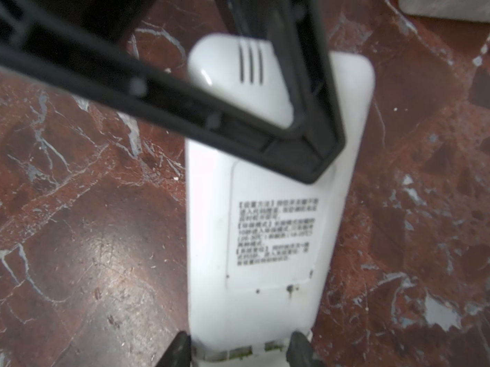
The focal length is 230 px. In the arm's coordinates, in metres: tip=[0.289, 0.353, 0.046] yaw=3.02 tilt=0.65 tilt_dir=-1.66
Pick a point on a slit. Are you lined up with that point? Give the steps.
Slit: at (239, 354)
Going straight down, the gripper lands at: (234, 342)
Error right in the image: about 0.002 m
Error up in the image: about -0.003 m
Image right, in the arm's axes = (cos(yaw), sin(yaw)) = (cos(3.02), sin(3.02)) = (-0.993, 0.121)
Image up, in the arm's axes = (-sin(yaw), cos(yaw)) = (-0.121, -0.993)
Move = error right * image right + error up * image up = 0.002 * (-0.993, 0.121) + (-0.003) * (-0.121, -0.993) = (-0.002, 0.003) m
Goal = tip + move = (0.289, 0.353) + (-0.002, 0.003) = (0.287, 0.356) m
Length of the move = sqrt((-0.002)^2 + 0.003^2) = 0.004 m
Lined up (within 0.02 m)? 0.004 < 0.02, so yes
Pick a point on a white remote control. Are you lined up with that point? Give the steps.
White remote control: at (266, 234)
Going straight down, the gripper lands at: (234, 342)
Error right in the image: about 0.010 m
Error up in the image: about 0.039 m
Image right, in the arm's axes = (cos(yaw), sin(yaw)) = (cos(3.02), sin(3.02)) = (-0.993, 0.121)
Image up, in the arm's axes = (-sin(yaw), cos(yaw)) = (-0.121, -0.993)
Move = error right * image right + error up * image up = 0.010 * (-0.993, 0.121) + 0.039 * (-0.121, -0.993) = (-0.015, -0.038) m
Goal = tip + move = (0.289, 0.353) + (-0.015, -0.038) = (0.274, 0.315) m
Length of the move = sqrt((-0.015)^2 + (-0.038)^2) = 0.041 m
Lined up (within 0.02 m)? 0.041 >= 0.02, so no
